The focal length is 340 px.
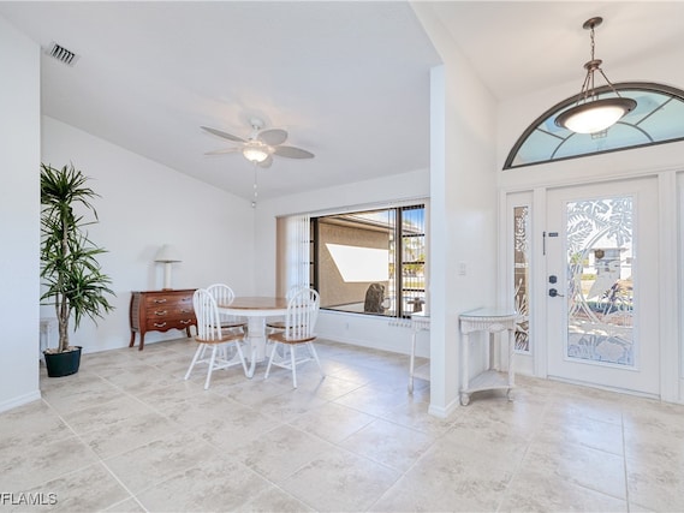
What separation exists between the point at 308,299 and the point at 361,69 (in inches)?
87.5

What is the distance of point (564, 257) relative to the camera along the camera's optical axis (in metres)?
3.26

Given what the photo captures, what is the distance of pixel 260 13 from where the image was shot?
2.45m

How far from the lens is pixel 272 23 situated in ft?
8.20

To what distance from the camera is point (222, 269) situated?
20.2 feet

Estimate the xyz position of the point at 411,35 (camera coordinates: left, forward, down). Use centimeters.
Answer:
(-49, 239, -155)

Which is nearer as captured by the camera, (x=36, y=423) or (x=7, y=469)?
(x=7, y=469)

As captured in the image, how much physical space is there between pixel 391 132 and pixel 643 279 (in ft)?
8.92

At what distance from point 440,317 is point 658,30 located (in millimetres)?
2738

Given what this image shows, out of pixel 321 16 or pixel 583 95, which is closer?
pixel 321 16

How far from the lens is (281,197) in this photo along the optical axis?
6047 mm

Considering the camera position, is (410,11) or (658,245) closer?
(410,11)

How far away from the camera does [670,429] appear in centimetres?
229

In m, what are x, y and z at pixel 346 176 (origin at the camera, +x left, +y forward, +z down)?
(-0.08, 4.84, -1.13)

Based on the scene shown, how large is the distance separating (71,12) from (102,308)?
3.55m

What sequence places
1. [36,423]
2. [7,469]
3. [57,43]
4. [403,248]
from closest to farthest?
1. [7,469]
2. [36,423]
3. [57,43]
4. [403,248]

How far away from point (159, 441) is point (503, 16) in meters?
3.83

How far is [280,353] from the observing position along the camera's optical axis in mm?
4494

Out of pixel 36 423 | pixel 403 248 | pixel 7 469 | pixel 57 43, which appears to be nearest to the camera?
pixel 7 469

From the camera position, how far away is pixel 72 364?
3754mm

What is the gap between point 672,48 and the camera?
266 centimetres

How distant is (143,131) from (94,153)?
899 mm

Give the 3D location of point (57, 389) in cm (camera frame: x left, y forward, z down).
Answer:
(261, 330, 123)
